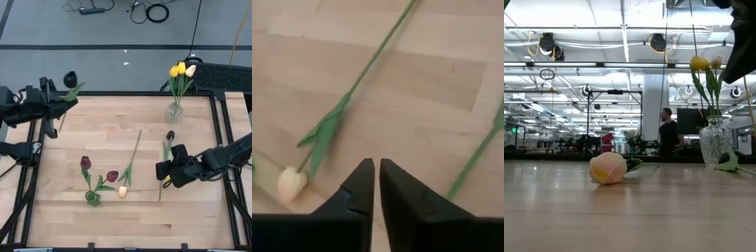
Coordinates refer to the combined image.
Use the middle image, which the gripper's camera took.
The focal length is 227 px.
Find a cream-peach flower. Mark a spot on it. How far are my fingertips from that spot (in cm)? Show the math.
Where the fingertips would meet: pixel (378, 165), depth: about 10.9 cm
Cream-peach flower: pixel (292, 183), depth: about 27.8 cm
Forward = object depth - fingertip depth = 27.8 - 10.9 = 16.9 cm
Right of the fingertips: about -9.0 cm
Down from the fingertips: about 5.1 cm
Straight-line distance = sqrt(forward^2 + right^2 + down^2) = sqrt(16.9^2 + (-9.0)^2 + 5.1^2) = 19.8 cm
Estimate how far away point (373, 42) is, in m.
0.28
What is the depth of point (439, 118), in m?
0.23
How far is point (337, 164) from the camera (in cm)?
28.0
